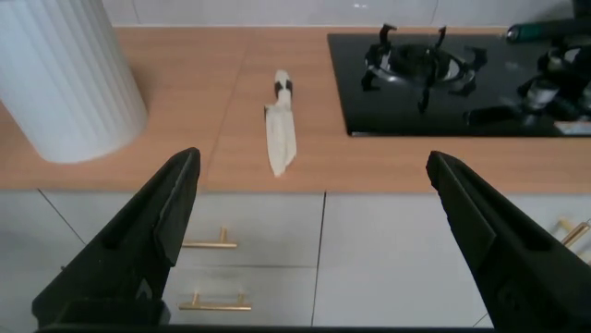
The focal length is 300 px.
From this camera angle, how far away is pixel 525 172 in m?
0.413

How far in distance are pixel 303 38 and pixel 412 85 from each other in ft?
0.916

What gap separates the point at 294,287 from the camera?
0.638 metres

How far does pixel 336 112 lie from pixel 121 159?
1.097 feet

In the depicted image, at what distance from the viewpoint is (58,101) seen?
1.205 ft

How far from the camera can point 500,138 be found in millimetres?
459

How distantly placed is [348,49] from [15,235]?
690mm

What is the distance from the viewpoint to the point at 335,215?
17.21 inches

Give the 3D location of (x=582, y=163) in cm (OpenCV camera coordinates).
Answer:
(40.8, -0.3, 42.4)

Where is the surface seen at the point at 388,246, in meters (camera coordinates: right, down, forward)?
(0.160, 0.138, 0.512)

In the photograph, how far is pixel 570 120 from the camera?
48.5 cm

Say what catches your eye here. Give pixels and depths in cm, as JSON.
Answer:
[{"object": "knife", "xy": [280, 136], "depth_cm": 43.6}]

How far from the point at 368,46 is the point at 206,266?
565 mm

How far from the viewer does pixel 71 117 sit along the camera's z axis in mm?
383

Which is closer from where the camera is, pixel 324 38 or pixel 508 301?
pixel 508 301

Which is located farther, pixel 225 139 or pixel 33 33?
pixel 225 139

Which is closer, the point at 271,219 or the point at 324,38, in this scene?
the point at 271,219

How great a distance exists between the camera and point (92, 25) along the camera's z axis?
1.208 feet
